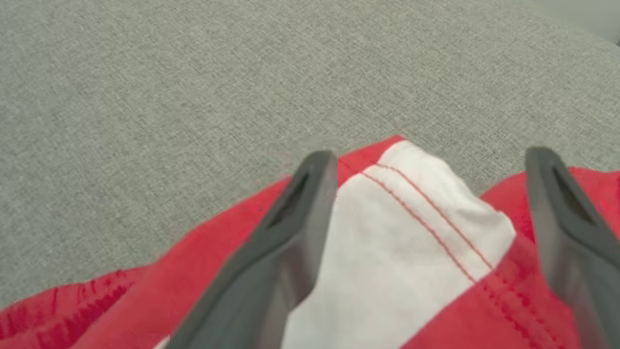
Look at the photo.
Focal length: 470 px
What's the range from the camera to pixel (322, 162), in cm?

10.6 centimetres

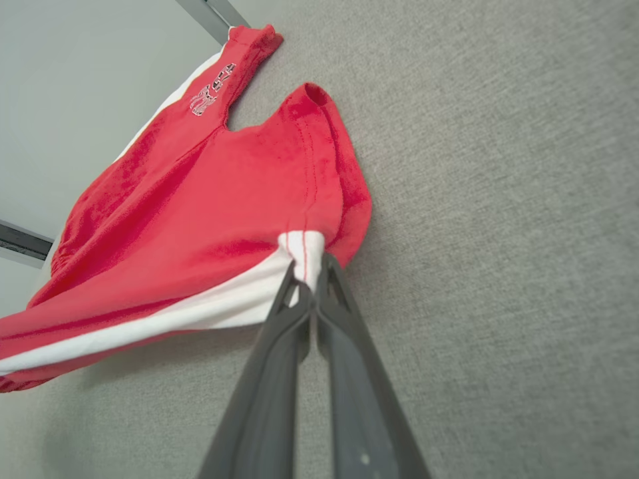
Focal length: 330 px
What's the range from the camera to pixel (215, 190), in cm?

21.7 centimetres

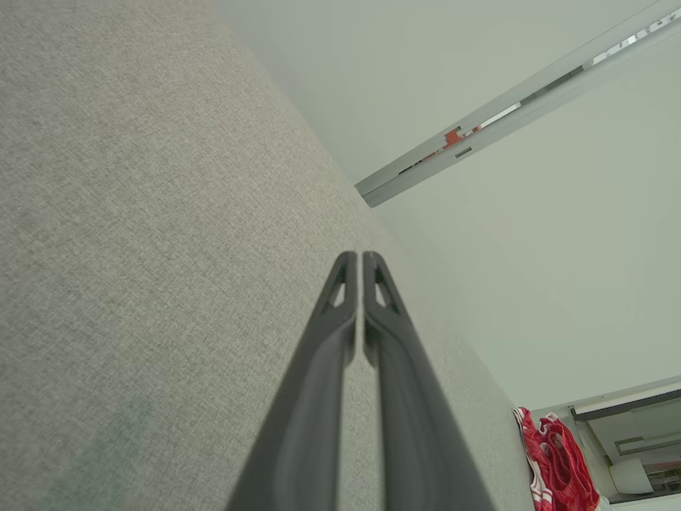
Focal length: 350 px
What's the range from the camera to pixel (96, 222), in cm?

16.8 centimetres

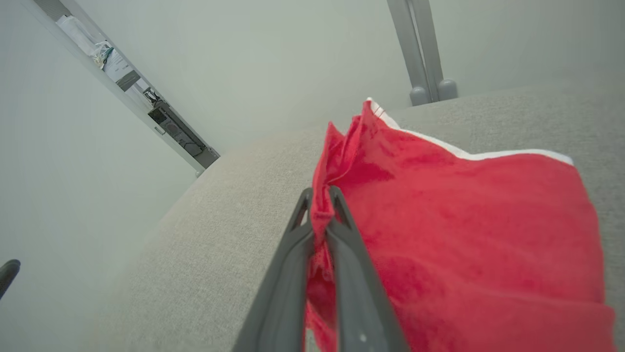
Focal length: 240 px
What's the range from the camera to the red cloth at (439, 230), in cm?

16.4 centimetres

